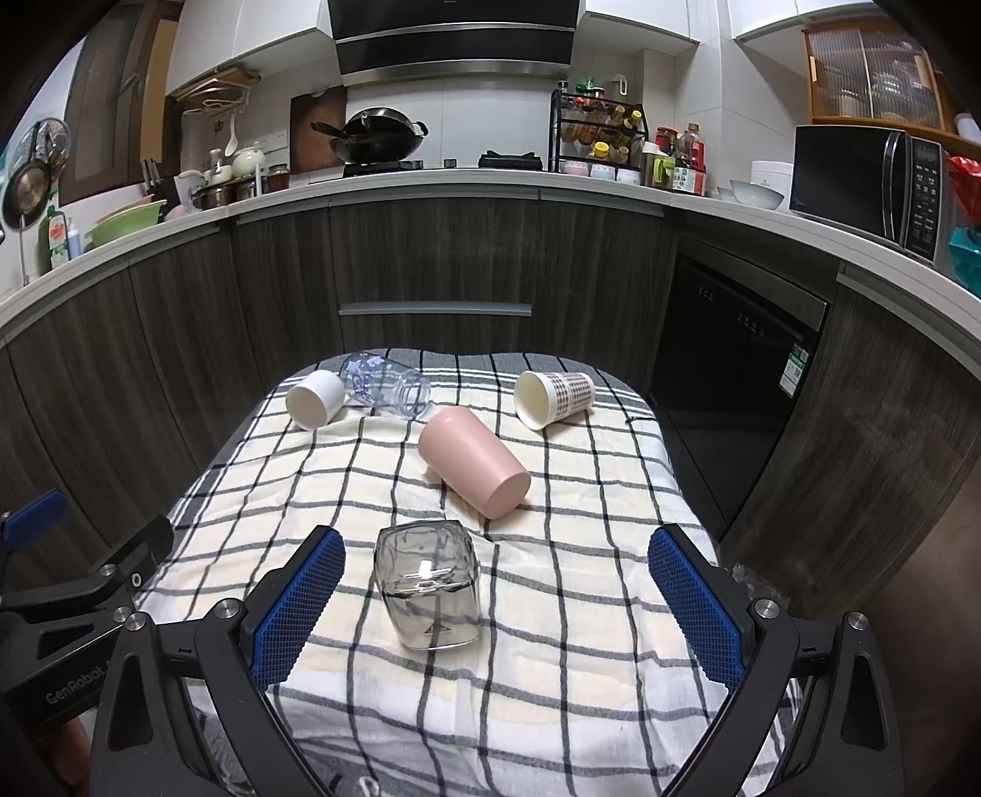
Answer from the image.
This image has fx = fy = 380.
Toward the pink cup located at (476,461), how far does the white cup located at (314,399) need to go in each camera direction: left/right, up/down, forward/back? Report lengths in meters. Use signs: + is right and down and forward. (+0.208, +0.065, -0.086)
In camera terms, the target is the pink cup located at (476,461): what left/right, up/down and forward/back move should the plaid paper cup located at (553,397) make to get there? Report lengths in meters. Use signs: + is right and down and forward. (-0.088, +0.066, -0.101)
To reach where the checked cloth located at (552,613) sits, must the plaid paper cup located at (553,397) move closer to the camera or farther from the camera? closer
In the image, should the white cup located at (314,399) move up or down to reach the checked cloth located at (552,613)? down
